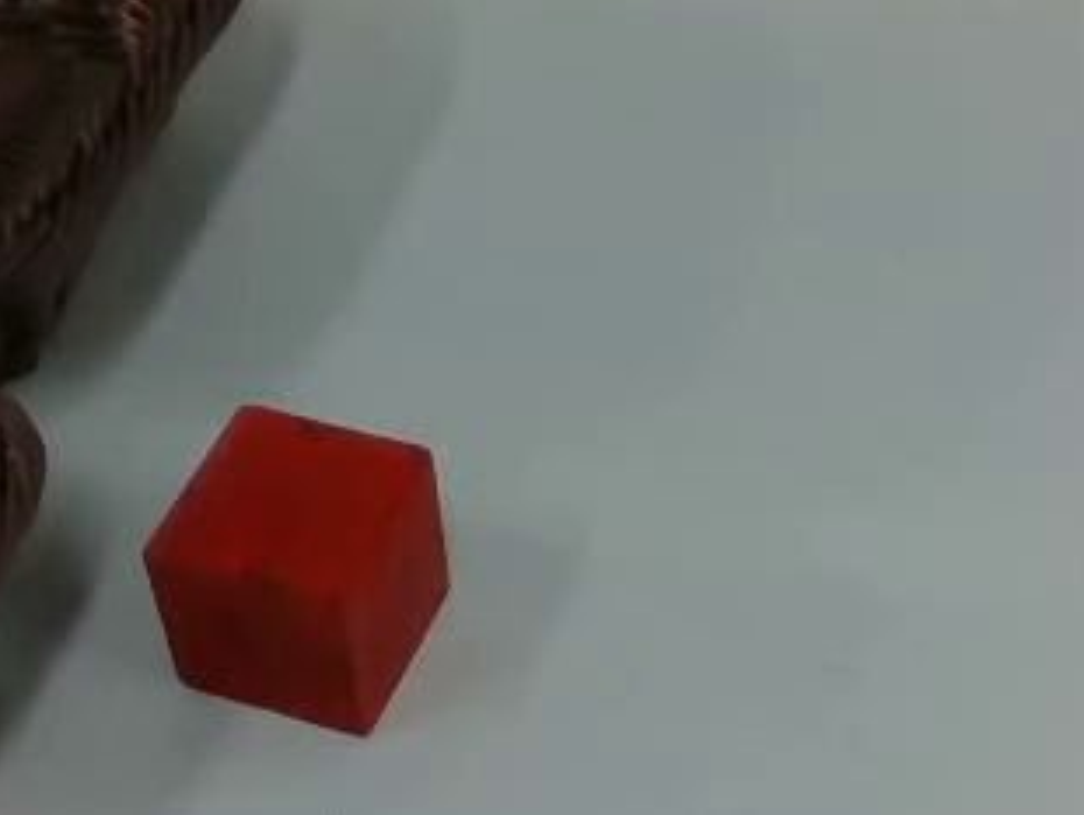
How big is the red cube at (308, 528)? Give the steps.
True span ≈ 6.6 cm
Endpoints: (259, 703), (337, 427)
Apparent span = √((337 - 259)² + (703 - 427)²) = 287 px
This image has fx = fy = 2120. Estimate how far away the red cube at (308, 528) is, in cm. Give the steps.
Depth = focal length × true span / apparent span = 2120 × 6.6 / 287 = 48.8 cm
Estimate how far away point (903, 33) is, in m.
0.650
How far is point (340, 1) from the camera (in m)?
0.674
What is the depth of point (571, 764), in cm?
47.9
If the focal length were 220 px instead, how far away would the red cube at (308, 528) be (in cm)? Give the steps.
Depth = focal length × true span / apparent span = 220 × 6.6 / 287 = 5.1 cm
